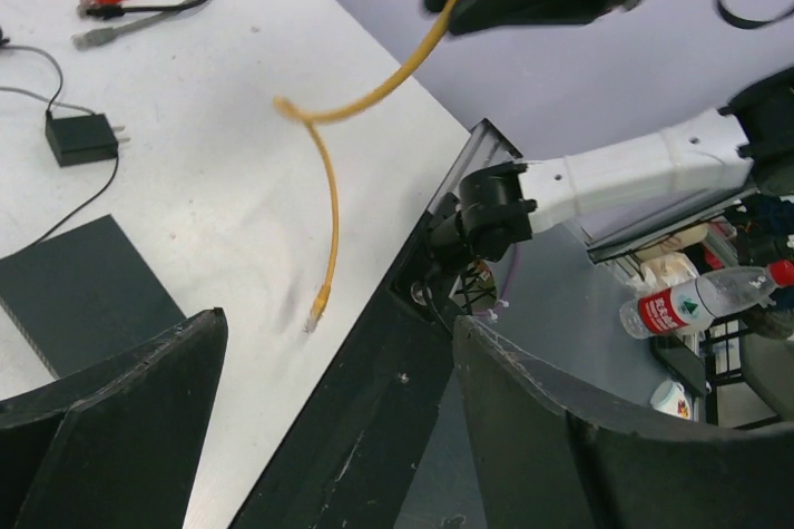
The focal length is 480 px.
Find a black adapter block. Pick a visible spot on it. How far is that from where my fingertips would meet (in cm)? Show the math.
Where the fingertips would meet: pixel (337, 322), depth ~ 14.9 cm
Black adapter block: pixel (82, 139), depth ~ 41.5 cm
Forward = object depth - fingertip depth = 41.5 - 14.9 = 26.6 cm
Right of the fingertips ~ -23.0 cm
Down from the fingertips ~ -12.8 cm
Total distance = sqrt(forward**2 + right**2 + down**2) = sqrt(26.6**2 + (-23.0)**2 + (-12.8)**2) = 37.4 cm
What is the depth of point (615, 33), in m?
0.631
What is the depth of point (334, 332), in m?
0.497
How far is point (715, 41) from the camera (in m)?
0.587
